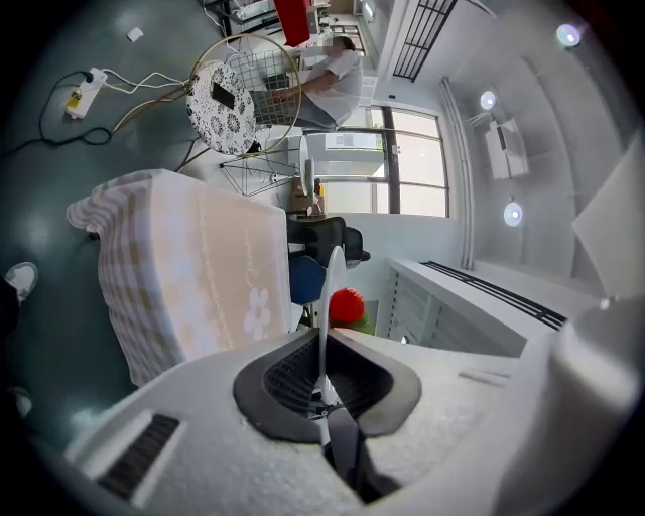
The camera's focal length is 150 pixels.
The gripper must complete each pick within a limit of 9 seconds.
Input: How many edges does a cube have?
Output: A cube has twelve edges.
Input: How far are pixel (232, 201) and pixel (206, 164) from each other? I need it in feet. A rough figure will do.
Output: 3 feet.
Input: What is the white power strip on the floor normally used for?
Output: It is normally used to supply electricity to several plugged-in devices.
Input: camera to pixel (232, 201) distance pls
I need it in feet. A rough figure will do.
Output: 1 foot.
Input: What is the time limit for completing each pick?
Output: The time limit for each pick is 9 seconds.
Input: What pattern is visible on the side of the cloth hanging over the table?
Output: The hanging side of the cloth has a checked pattern.
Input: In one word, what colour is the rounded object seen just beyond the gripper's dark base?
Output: Red
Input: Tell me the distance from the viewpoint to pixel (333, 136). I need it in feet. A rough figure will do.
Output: 12 feet.
